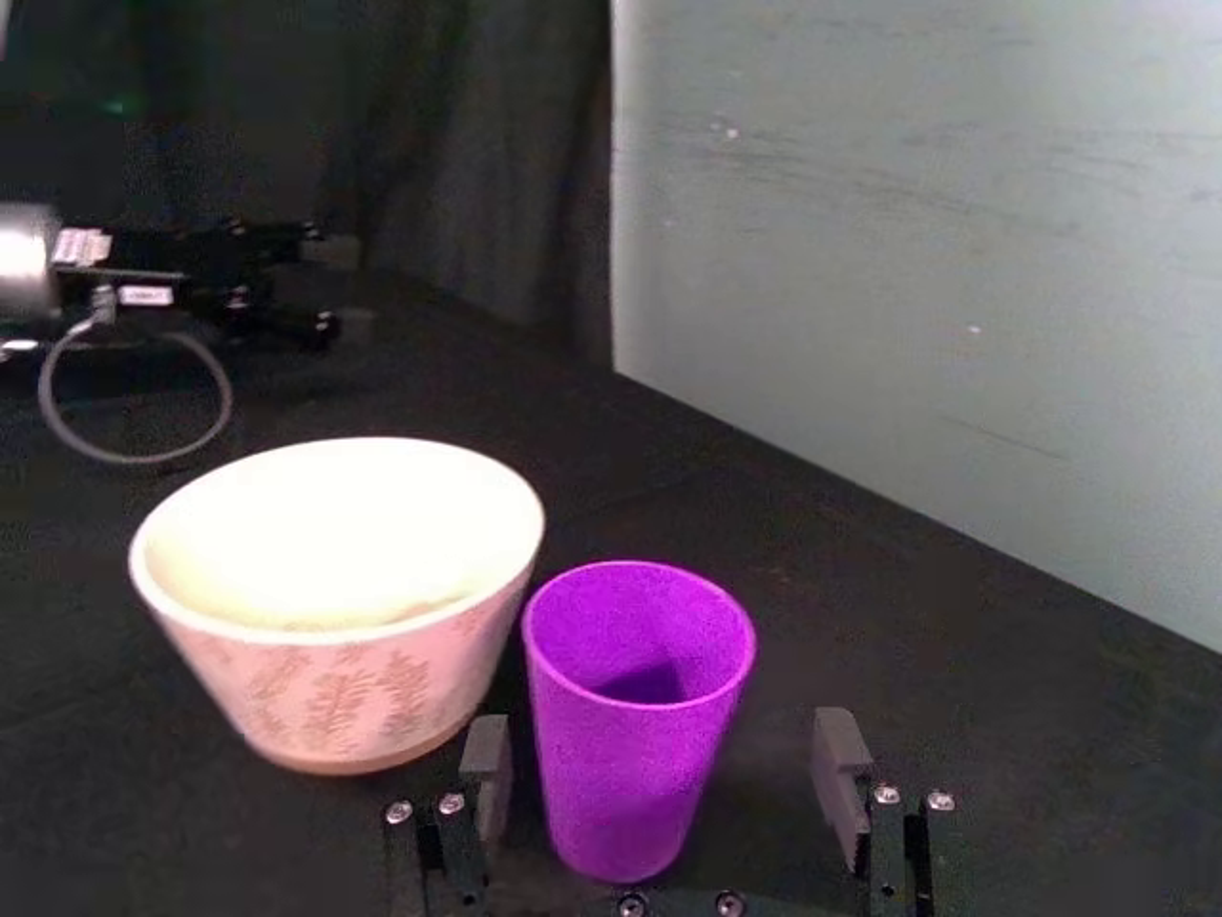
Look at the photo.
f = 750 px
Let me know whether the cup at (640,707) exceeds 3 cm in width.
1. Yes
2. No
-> 1. Yes
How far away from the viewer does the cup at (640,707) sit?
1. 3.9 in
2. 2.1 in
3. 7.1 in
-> 3. 7.1 in
